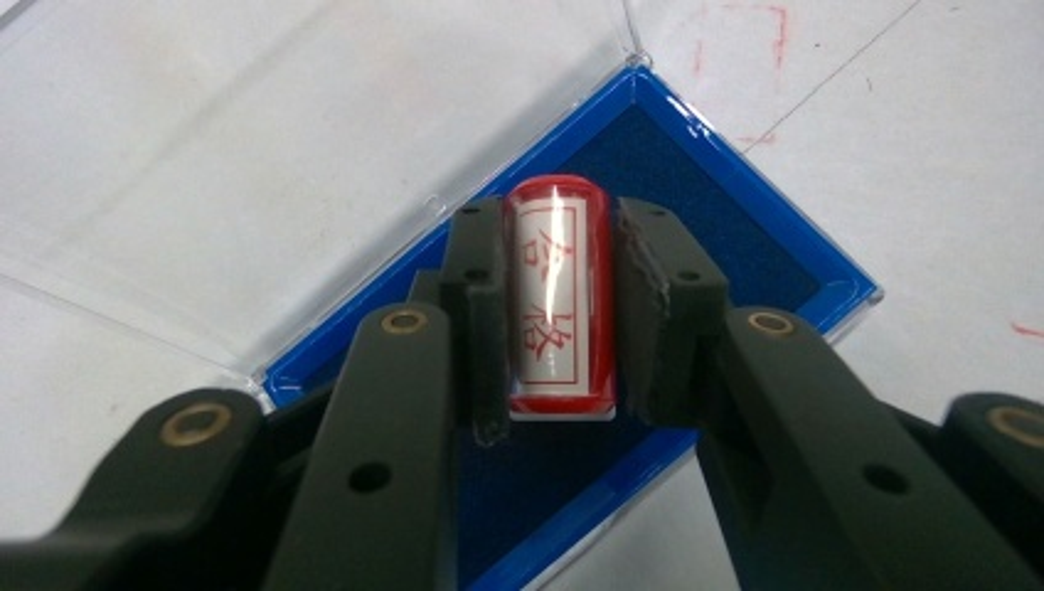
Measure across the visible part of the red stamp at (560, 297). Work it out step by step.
Actual span ≈ 4.8 cm
Opposite edges: (556, 175), (564, 419)
Span in the image = √((564 - 556)² + (419 - 175)²) = 244 px
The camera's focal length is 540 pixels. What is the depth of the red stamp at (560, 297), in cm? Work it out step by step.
Distance = focal length × actual span / span in the image = 540 × 4.8 / 244 = 10.6 cm
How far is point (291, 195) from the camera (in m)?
0.169
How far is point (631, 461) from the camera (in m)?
0.125
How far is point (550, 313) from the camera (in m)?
0.102
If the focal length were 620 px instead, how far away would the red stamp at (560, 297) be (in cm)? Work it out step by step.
Distance = focal length × actual span / span in the image = 620 × 4.8 / 244 = 12.2 cm
